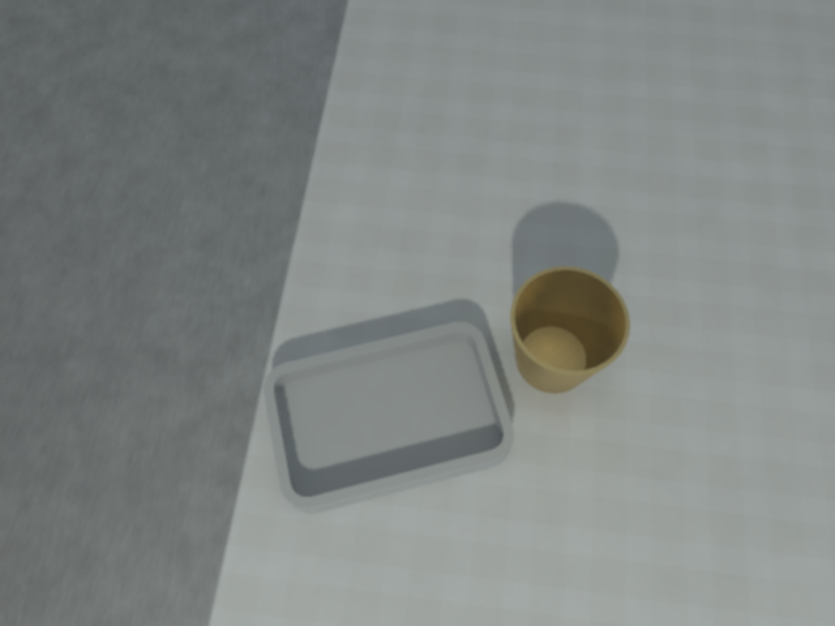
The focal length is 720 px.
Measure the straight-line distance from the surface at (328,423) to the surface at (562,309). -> 7.9 in
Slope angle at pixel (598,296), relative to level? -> 80 degrees
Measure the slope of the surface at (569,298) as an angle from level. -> 81 degrees
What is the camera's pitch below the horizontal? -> 66 degrees
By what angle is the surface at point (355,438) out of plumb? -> 90 degrees
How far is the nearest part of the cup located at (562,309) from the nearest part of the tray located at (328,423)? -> 0.7 in
